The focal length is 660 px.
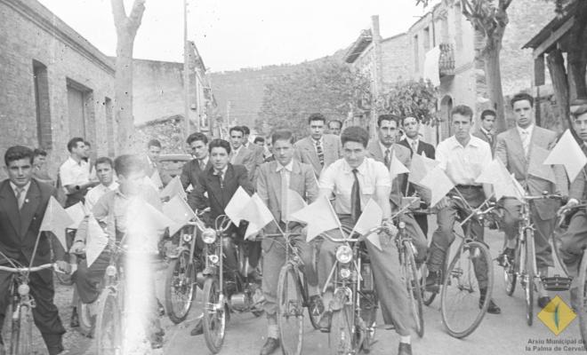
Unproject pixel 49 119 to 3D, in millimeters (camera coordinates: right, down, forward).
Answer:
(-5253, -1253, 14195)

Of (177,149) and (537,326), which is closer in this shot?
(537,326)

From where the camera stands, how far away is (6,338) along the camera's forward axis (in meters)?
5.78

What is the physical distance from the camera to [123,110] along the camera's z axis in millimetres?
9680

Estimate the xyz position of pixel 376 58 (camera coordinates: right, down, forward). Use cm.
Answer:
(521, -749, 4131)

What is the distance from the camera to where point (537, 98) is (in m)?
17.6

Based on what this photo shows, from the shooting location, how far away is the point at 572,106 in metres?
7.45

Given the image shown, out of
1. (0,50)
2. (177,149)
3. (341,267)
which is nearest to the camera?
(341,267)

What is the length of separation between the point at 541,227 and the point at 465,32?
2046cm

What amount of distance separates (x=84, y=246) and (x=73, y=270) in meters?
0.81

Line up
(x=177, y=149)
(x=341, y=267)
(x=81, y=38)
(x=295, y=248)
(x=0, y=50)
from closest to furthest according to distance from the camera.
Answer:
1. (x=341, y=267)
2. (x=295, y=248)
3. (x=0, y=50)
4. (x=81, y=38)
5. (x=177, y=149)

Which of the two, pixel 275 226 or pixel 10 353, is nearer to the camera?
pixel 10 353

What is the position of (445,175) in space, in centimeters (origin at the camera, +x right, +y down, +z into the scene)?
(135, -2, 588)

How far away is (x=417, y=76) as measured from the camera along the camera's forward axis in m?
34.1

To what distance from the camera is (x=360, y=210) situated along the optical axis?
17.3ft

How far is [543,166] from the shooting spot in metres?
6.19

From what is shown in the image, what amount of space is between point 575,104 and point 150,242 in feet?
16.5

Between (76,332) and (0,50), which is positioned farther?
(0,50)

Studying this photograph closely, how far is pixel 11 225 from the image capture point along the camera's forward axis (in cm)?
527

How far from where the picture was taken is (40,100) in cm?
1420

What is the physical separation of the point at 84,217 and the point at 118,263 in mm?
566

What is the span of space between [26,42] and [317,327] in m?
9.33

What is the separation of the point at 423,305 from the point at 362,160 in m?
2.47
